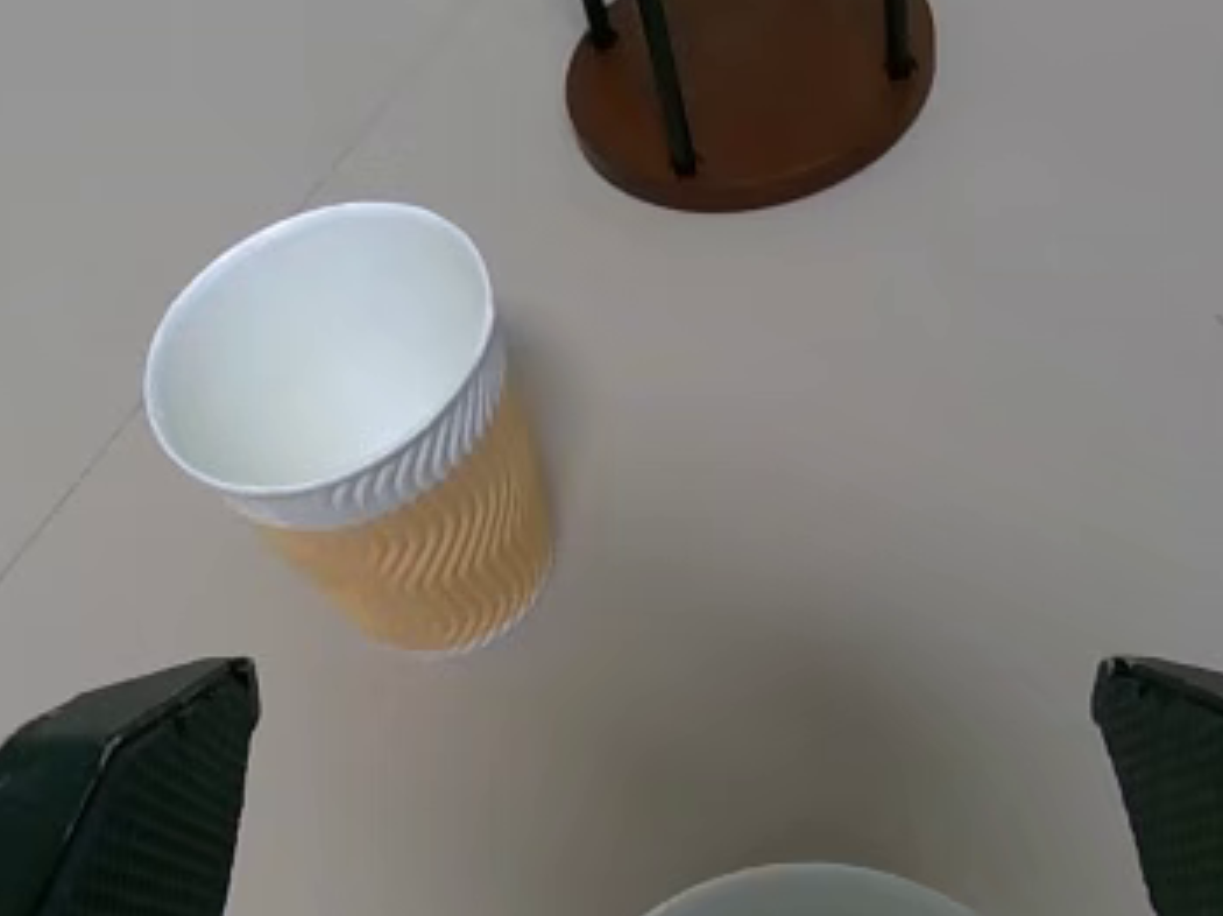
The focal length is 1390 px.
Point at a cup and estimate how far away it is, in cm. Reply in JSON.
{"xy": [330, 382], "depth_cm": 29.1}
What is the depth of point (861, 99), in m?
0.37
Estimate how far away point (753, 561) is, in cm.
31.7
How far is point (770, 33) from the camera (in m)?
0.39
